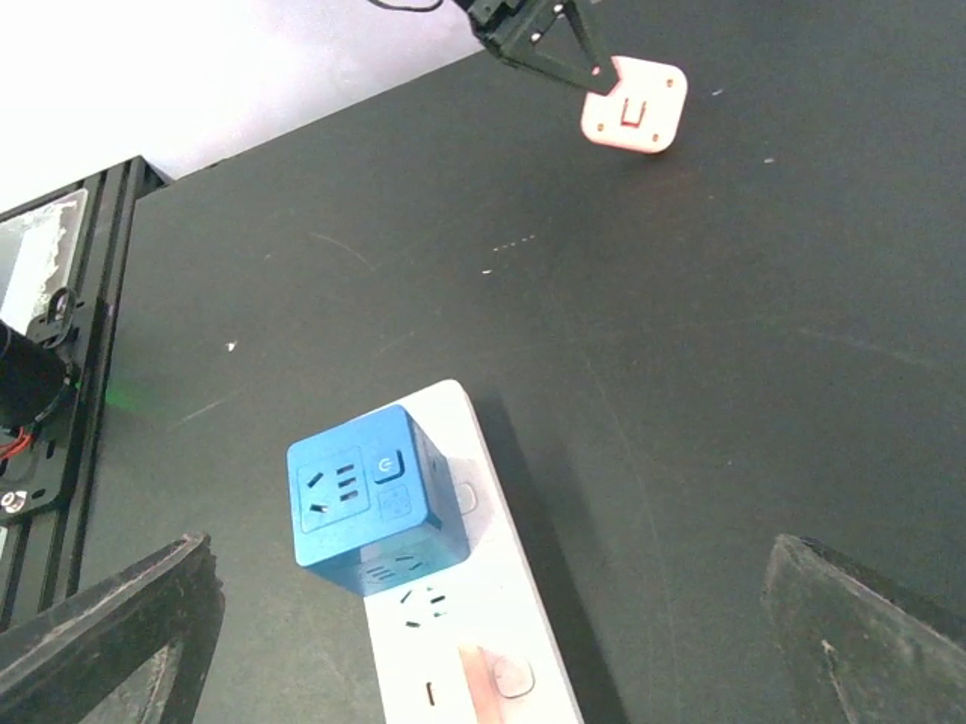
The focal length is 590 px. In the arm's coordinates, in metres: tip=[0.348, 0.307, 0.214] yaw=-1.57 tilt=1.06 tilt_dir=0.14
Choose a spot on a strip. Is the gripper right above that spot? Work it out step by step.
Strip: pixel (491, 664)
Going straight down, the gripper lands at: (598, 687)
Gap right in the image ≈ -0.042 m
Gap up in the image ≈ 0.007 m
Image right, in the arm's axes = (cos(yaw), sin(yaw)) = (cos(-1.57), sin(-1.57)) = (0.001, -1.000)
Image up, in the arm's axes = (-sin(yaw), cos(yaw)) = (1.000, 0.001)
Move = gap right * image right + gap up * image up = -0.042 * (0.001, -1.000) + 0.007 * (1.000, 0.001) = (0.007, 0.042) m
New position = tip + move = (0.348, 0.307) + (0.007, 0.042) = (0.355, 0.349) m
Length of the move = sqrt(0.007^2 + 0.042^2) = 0.043 m
Lined up (within 0.02 m)? 0.043 >= 0.02, so no
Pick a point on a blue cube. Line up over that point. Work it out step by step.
Blue cube: pixel (364, 500)
Going straight down, the gripper lands at: (598, 687)
Gap right in the image ≈ -0.082 m
Gap up in the image ≈ 0.063 m
Image right, in the arm's axes = (cos(yaw), sin(yaw)) = (cos(-1.57), sin(-1.57)) = (0.001, -1.000)
Image up, in the arm's axes = (-sin(yaw), cos(yaw)) = (1.000, 0.001)
Move = gap right * image right + gap up * image up = -0.082 * (0.001, -1.000) + 0.063 * (1.000, 0.001) = (0.063, 0.082) m
New position = tip + move = (0.348, 0.307) + (0.063, 0.082) = (0.411, 0.389) m
Length of the move = sqrt(0.063^2 + 0.082^2) = 0.103 m
Lined up already (within 0.02 m)? 0.103 >= 0.02, so no
